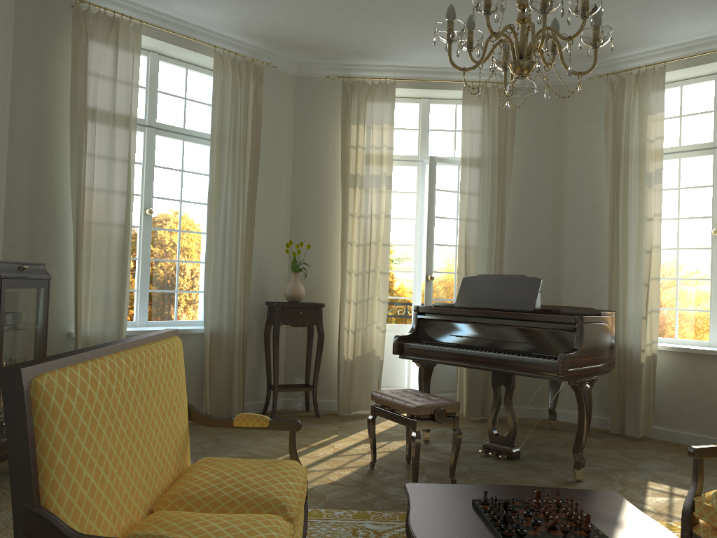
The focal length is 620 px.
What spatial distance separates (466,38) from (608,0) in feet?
9.54

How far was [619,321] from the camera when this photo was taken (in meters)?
5.87

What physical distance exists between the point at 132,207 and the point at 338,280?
2235mm

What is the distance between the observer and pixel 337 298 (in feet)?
21.3

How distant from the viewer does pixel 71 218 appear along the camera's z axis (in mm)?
4945

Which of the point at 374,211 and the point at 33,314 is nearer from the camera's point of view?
the point at 33,314

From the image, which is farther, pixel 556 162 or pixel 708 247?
pixel 556 162

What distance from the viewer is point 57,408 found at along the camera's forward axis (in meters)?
1.55

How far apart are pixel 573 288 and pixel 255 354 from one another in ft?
10.8

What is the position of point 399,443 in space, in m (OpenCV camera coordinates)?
(0.34, 1.46, 5.22)

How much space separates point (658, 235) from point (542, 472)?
251 cm

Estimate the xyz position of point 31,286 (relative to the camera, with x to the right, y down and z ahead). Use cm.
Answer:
(-210, 11, 398)

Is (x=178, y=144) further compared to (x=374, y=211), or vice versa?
(x=374, y=211)

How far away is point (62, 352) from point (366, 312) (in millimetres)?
2809

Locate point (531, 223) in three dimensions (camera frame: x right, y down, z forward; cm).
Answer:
(182, -47, 650)

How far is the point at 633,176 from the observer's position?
5808mm

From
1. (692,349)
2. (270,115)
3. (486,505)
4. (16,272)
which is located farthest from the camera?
(270,115)

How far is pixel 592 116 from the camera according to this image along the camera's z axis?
6284 millimetres

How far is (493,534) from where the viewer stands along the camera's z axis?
82.0 inches

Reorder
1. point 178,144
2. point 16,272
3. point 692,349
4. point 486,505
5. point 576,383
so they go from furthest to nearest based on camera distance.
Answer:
point 178,144 → point 692,349 → point 576,383 → point 16,272 → point 486,505

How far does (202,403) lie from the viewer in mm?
5789

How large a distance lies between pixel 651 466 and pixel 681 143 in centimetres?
309

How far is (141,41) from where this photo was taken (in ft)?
18.1
